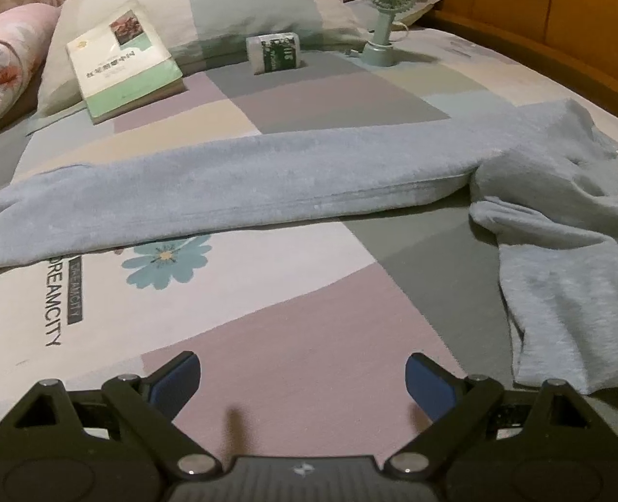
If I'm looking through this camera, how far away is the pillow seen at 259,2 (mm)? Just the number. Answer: 580
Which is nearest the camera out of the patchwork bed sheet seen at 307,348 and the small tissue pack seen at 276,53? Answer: patchwork bed sheet
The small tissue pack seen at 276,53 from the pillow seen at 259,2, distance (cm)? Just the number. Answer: 16.8
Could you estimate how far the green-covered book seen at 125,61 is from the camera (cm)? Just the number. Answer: 50.8
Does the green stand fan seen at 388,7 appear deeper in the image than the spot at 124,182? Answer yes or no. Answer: yes
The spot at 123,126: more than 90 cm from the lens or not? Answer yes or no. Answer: no
